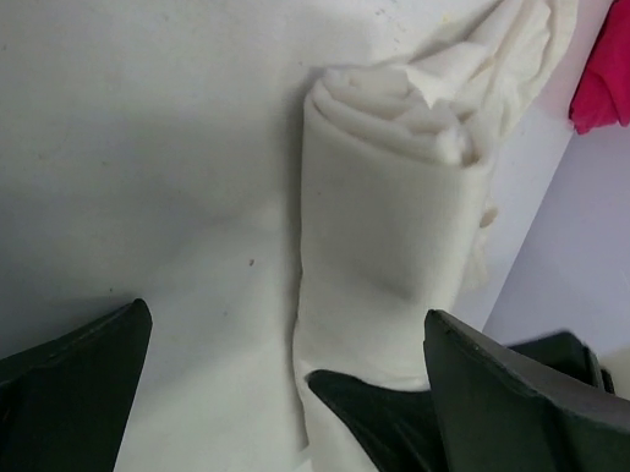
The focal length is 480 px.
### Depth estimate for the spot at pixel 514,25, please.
28.2 cm

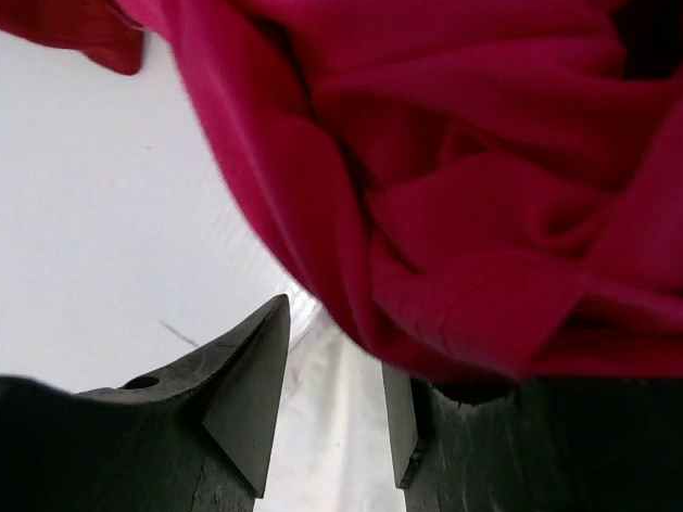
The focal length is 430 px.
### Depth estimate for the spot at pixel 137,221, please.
18.4 cm

